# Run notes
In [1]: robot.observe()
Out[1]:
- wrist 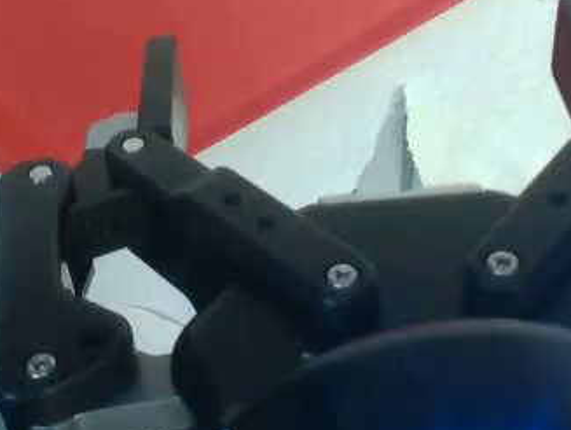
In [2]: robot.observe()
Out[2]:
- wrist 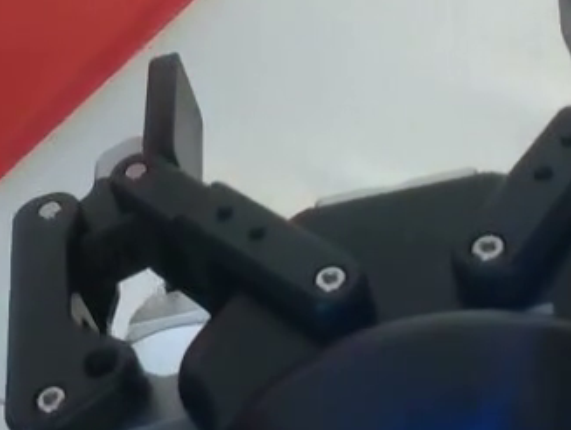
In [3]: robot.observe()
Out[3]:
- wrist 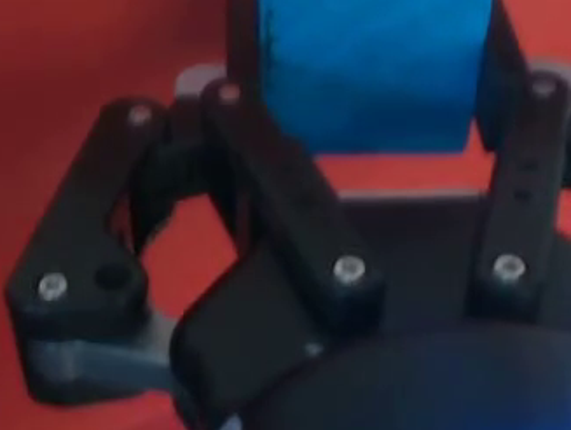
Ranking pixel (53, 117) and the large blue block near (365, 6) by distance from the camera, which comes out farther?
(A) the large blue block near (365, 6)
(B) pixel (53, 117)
B
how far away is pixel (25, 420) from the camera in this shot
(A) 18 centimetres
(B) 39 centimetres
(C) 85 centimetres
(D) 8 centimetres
B
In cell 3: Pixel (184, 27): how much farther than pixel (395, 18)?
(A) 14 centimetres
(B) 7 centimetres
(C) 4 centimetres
B
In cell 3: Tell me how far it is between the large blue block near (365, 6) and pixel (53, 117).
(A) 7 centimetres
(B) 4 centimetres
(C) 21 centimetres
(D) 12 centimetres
D
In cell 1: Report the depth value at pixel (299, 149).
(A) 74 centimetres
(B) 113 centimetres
A
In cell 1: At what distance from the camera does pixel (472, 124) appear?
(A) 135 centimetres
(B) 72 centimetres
B
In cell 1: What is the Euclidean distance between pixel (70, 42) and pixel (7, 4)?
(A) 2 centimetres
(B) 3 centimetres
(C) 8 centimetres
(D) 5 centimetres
D
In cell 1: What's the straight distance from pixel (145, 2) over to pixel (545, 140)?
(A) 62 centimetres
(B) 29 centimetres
B
